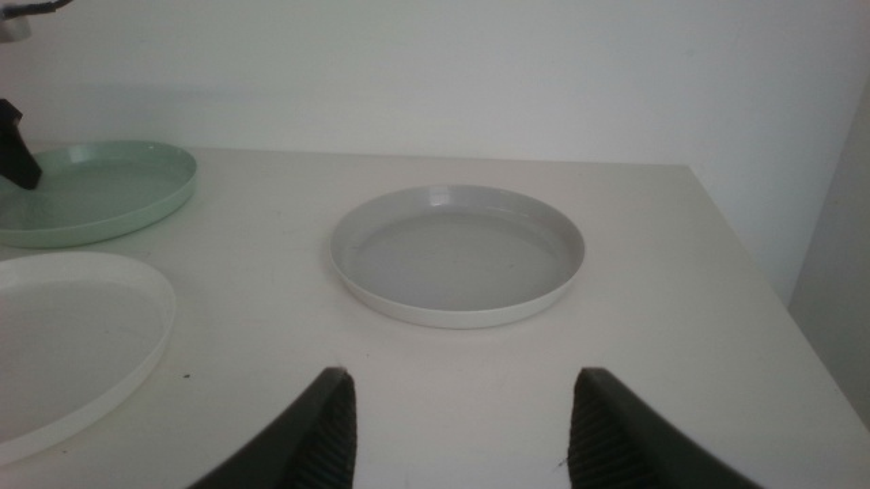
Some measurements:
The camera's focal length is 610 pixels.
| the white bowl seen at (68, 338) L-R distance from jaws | left 233 mm |
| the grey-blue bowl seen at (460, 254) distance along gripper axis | 339 mm |
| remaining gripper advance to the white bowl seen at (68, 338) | 236 mm |
